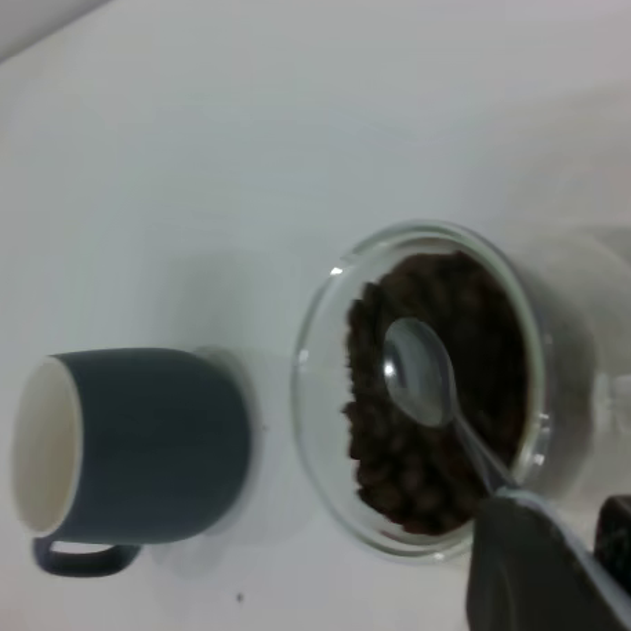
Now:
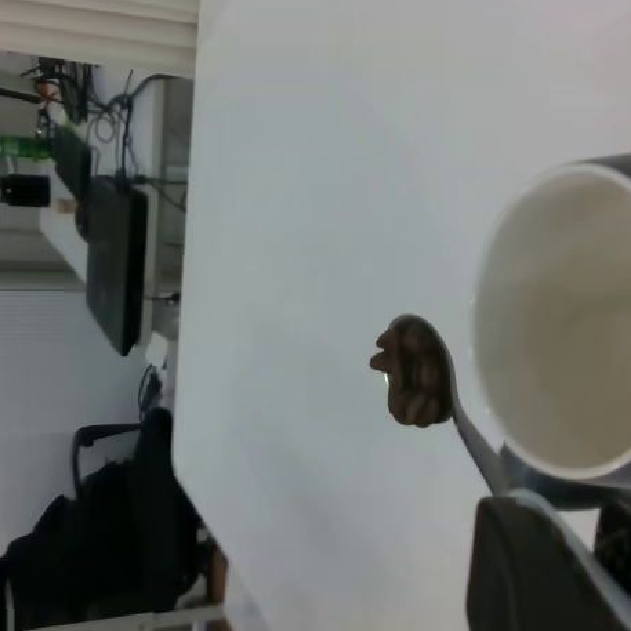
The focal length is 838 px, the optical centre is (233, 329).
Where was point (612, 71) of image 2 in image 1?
[129, 302]
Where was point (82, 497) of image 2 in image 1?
out of view
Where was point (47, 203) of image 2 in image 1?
out of view
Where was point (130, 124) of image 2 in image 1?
out of view
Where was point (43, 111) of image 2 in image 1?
out of view
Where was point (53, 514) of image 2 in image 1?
out of view
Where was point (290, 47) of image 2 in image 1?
out of view
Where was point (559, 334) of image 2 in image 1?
[45, 455]
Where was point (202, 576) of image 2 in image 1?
out of view
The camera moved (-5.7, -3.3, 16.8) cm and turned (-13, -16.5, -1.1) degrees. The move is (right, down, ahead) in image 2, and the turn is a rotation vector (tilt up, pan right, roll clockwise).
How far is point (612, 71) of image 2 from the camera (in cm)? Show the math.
Same point in image 1: (129, 302)
Lens distortion: small
Corrected for the turn = (129, 302) rotated by (13, 16.5, 1.1) degrees = (376, 105)
Shift in x = 376 - 612 = -236 px
Pixels from centre = 376 - 233 = 143 px
Depth = (focal length * move right - pixels from centre * move ahead) / shift = (838 * (-5.7) - 143 * 16.8) / (-236) = (-4776.6 - 2402.4) / (-236) = -7179 / (-236) = 30.4 cm
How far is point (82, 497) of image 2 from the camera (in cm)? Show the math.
Same point in image 1: out of view, so can't triangulate
Estimated depth ≈ 266.5 cm
